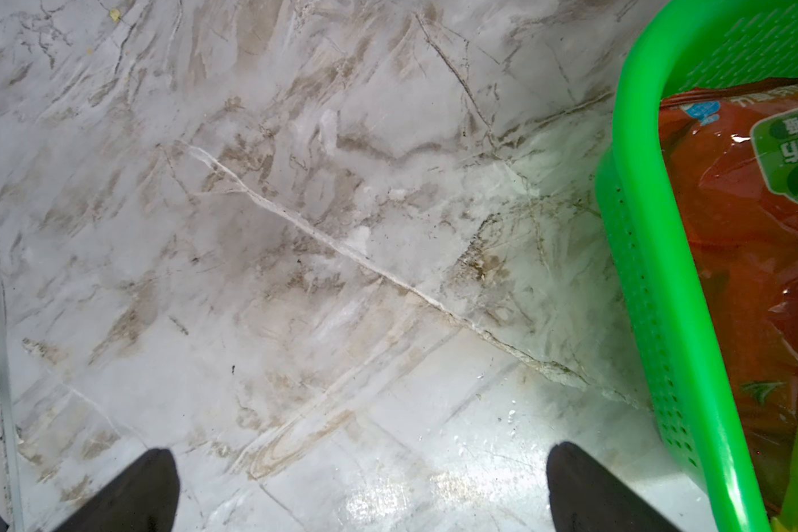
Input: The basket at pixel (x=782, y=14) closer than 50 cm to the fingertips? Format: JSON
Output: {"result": true}
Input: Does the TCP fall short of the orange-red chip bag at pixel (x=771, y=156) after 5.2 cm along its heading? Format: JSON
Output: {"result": true}
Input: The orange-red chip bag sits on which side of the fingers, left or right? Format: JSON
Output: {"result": "right"}
